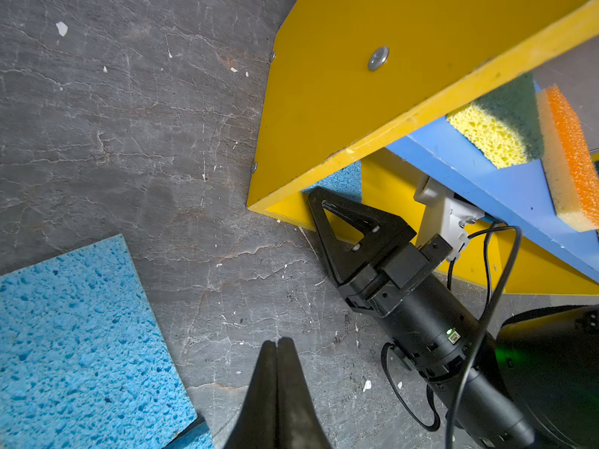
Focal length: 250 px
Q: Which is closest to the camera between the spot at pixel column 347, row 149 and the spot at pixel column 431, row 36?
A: The spot at pixel column 431, row 36
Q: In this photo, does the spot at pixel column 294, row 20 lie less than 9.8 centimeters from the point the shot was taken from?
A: No
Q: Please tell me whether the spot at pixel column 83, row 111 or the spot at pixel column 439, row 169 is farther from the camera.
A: The spot at pixel column 83, row 111
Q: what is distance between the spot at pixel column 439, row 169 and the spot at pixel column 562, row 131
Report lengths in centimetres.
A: 19.4 centimeters
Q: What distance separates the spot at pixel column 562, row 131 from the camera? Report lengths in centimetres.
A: 23.8 centimeters
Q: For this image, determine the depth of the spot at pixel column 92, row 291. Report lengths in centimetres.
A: 13.7 centimeters
